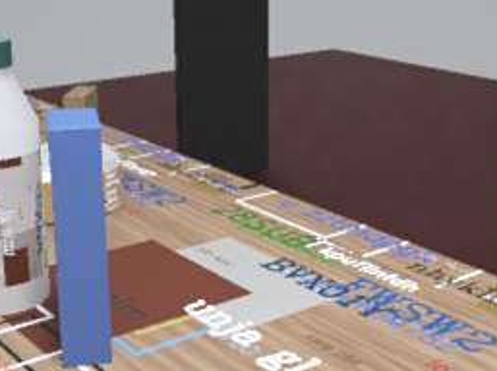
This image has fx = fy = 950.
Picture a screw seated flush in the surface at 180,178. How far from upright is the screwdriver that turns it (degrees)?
0°
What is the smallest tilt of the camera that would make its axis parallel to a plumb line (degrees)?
73°
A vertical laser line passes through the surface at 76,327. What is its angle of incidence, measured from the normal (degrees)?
90°
